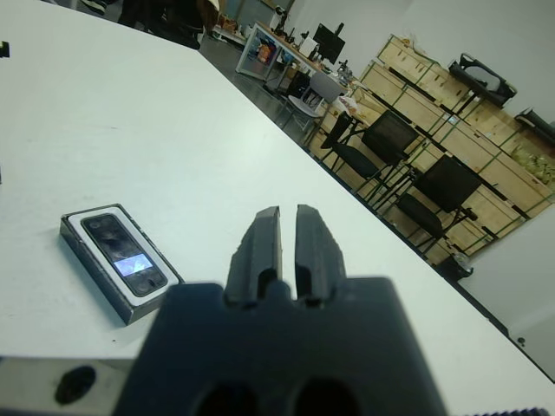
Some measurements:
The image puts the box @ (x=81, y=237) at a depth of twenty-one centimetres.
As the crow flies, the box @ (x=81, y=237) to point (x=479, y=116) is two hundred ninety-four centimetres.
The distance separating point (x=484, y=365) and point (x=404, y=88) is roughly two hundred eighty centimetres.
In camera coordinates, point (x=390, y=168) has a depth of two hundred fifty-two centimetres.
